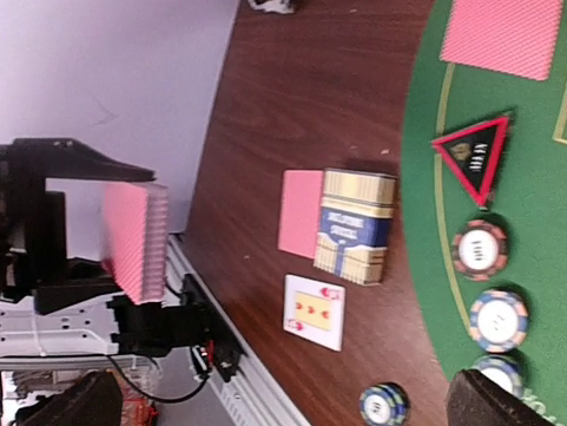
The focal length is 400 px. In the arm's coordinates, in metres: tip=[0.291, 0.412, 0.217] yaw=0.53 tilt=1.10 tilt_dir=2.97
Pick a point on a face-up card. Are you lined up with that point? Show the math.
Face-up card: at (312, 309)
Going straight down, the gripper lands at: (551, 309)
Offset right in the picture ≈ -0.237 m
Offset up in the picture ≈ -0.006 m
Picture right, in the arm's axes = (cos(yaw), sin(yaw)) = (cos(0.53), sin(0.53)) = (0.863, 0.506)
Picture up, in the arm's axes = (-sin(yaw), cos(yaw)) = (-0.506, 0.863)
Move = offset right × picture right + offset up × picture up = -0.237 × (0.863, 0.506) + (-0.006) × (-0.506, 0.863) = (-0.201, -0.125) m
Target = tip + move = (0.291, 0.412) + (-0.201, -0.125) = (0.090, 0.287) m
Distance to move = √((-0.201)² + (-0.125)²) = 0.237 m
Lined up (within 0.02 m)? 0.237 ≥ 0.02, so no
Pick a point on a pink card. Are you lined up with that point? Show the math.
Pink card: at (501, 31)
Going straight down, the gripper lands at: (551, 309)
Offset right in the picture ≈ -0.004 m
Offset up in the picture ≈ 0.188 m
Picture right, in the arm's axes = (cos(yaw), sin(yaw)) = (cos(0.53), sin(0.53)) = (0.863, 0.506)
Picture up, in the arm's axes = (-sin(yaw), cos(yaw)) = (-0.506, 0.863)
Move = offset right × picture right + offset up × picture up = -0.004 × (0.863, 0.506) + 0.188 × (-0.506, 0.863) = (-0.099, 0.160) m
Target = tip + move = (0.291, 0.412) + (-0.099, 0.160) = (0.192, 0.572) m
Distance to move = √((-0.099)² + 0.160²) = 0.188 m
Lined up (within 0.02 m)? 0.188 ≥ 0.02, so no
